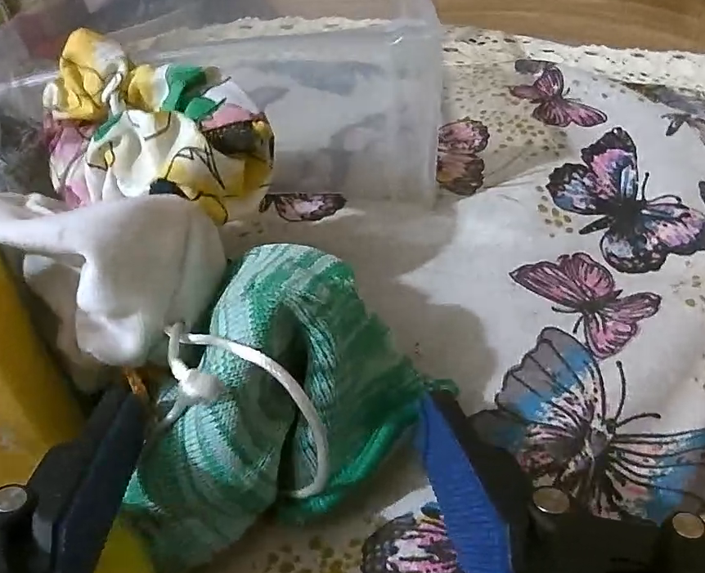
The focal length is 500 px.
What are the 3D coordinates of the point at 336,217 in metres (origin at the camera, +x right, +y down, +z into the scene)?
(-0.006, -0.027, 0.200)

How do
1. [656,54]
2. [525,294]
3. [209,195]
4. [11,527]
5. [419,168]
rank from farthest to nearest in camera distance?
[656,54]
[419,168]
[525,294]
[209,195]
[11,527]

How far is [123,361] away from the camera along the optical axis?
0.113 metres

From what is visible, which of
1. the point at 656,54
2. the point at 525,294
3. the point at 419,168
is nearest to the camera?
the point at 525,294

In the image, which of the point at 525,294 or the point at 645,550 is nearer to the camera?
the point at 645,550

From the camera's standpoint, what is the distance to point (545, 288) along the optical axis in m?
0.168

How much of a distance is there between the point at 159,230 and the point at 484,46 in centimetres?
28.0

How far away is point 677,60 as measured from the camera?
0.265 m

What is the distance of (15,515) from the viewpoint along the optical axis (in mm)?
61

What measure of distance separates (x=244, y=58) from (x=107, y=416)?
0.408 ft

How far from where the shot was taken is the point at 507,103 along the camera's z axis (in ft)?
0.798

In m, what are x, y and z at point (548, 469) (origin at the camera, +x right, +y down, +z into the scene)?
(0.048, 0.043, 0.109)

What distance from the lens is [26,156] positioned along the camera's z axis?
0.496 feet

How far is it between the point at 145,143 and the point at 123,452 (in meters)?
0.086

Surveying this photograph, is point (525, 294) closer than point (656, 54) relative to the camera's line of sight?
Yes

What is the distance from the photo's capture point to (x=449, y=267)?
179 mm

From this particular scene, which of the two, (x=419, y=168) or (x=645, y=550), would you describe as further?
(x=419, y=168)

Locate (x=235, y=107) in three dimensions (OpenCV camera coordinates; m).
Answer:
(-0.032, -0.051, 0.134)

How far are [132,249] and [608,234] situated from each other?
176 millimetres

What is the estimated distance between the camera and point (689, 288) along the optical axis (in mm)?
158

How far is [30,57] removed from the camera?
267 millimetres

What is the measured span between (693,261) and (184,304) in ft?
0.603

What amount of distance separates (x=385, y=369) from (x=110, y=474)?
6.7 centimetres
